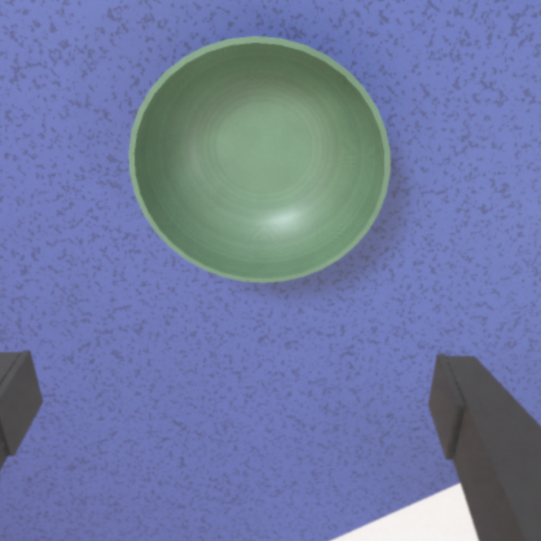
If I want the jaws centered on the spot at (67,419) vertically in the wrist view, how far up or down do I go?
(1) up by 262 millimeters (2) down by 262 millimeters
2
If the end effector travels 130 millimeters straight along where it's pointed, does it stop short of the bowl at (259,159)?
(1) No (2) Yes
2
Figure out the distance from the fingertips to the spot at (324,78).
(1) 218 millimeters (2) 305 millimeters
1
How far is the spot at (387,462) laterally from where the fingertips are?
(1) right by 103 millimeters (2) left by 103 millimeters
1
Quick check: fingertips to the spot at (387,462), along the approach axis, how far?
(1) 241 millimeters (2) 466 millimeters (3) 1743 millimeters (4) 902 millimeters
1
